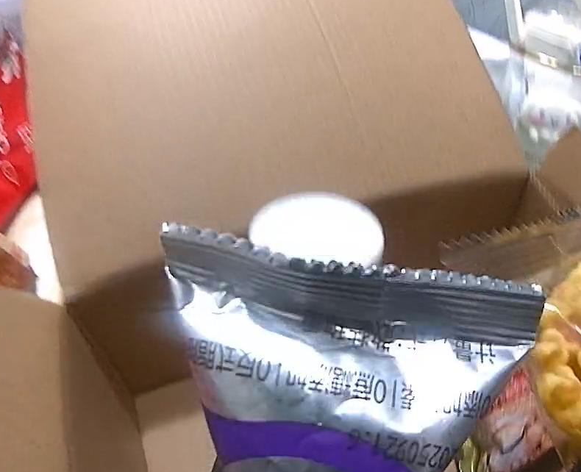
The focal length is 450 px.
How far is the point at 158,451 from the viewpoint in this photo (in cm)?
20.3

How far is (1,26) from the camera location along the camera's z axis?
0.888 feet

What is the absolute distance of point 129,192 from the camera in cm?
18.0

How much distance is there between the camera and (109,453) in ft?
0.51

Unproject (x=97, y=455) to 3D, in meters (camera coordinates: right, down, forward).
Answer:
(-0.073, 0.078, 0.142)

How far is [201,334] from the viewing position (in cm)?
7.1

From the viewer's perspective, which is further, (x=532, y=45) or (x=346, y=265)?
(x=532, y=45)

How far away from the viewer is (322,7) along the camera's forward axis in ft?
0.69

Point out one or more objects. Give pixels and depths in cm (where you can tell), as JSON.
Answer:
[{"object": "open cardboard box", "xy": [94, 420], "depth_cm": 15.4}, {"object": "white-capped container", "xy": [315, 232]}]

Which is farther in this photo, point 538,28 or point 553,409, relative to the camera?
point 538,28

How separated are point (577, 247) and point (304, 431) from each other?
0.09 meters

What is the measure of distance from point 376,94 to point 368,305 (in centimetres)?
15.8

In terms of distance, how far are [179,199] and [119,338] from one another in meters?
0.07

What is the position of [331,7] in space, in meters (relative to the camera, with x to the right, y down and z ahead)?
(0.020, -0.119, 0.211)

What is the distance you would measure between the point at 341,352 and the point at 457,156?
0.544 feet

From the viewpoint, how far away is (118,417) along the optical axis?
0.19m

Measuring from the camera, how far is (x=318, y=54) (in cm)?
20.4

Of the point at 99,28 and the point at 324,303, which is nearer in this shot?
the point at 324,303
